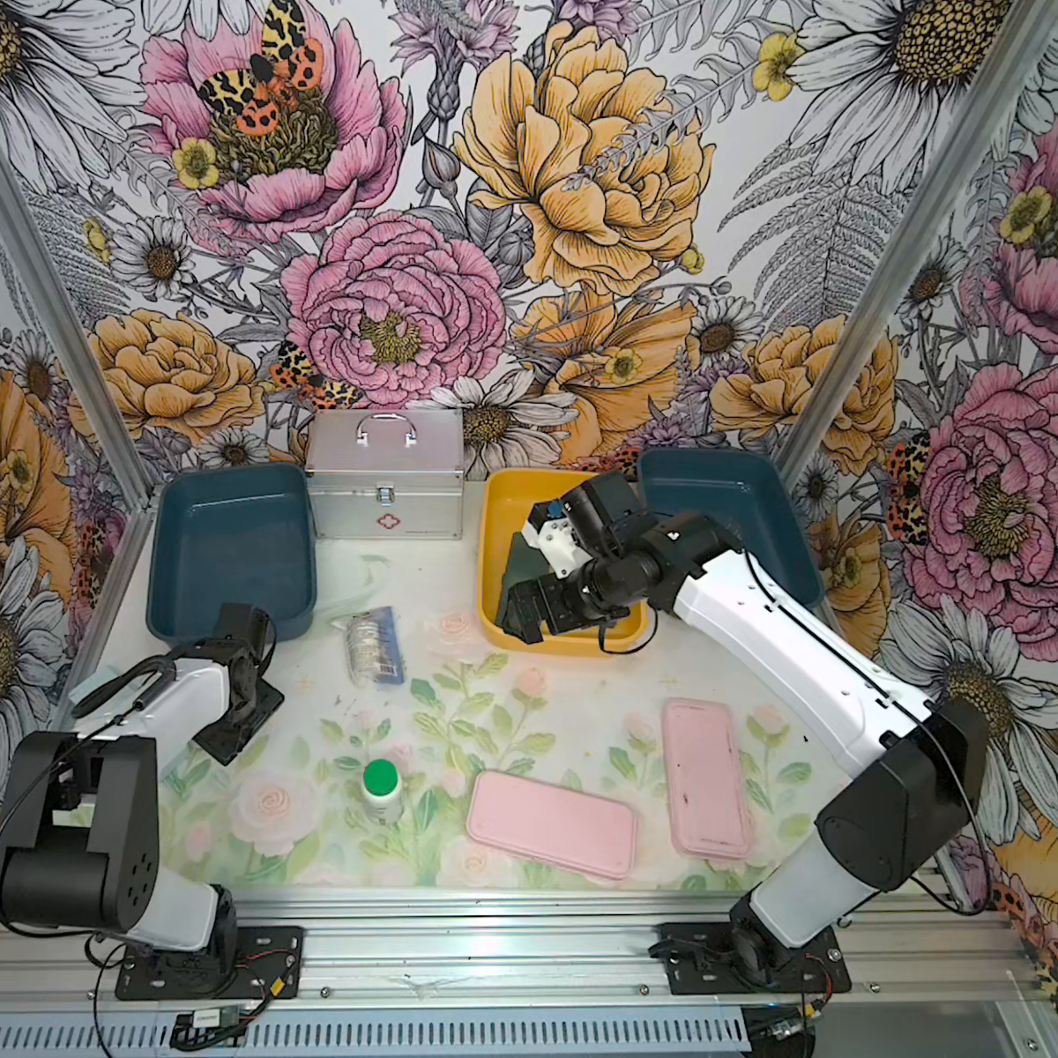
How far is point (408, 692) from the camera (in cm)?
97.8
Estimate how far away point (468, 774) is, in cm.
89.8
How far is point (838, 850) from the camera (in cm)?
49.4
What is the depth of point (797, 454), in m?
1.196
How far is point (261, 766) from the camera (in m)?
0.907
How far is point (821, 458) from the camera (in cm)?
115.9
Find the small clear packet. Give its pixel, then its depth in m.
(374, 654), 0.984 m
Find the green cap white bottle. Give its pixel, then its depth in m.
(382, 783), 0.791 m
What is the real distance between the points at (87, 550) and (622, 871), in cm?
93.3
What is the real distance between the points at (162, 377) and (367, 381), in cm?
33.3
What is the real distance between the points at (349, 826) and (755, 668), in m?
0.553
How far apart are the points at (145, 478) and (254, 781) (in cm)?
64.8
